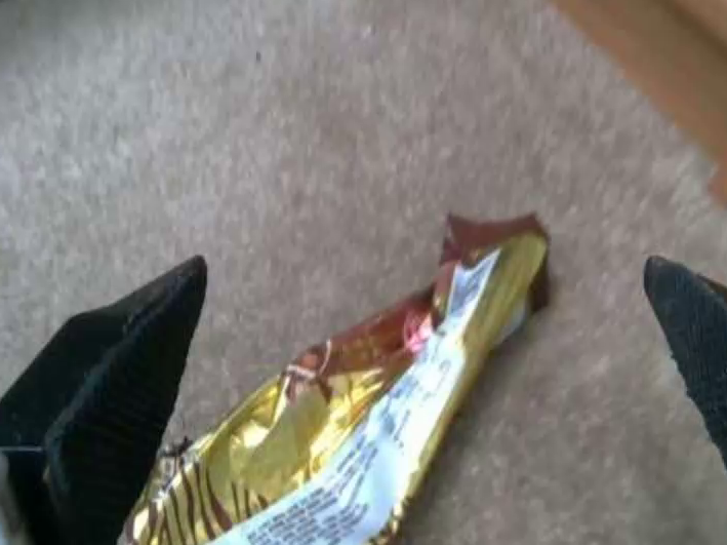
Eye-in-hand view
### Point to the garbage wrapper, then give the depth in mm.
column 349, row 432, 204 mm

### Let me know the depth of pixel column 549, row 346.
225 mm or so.

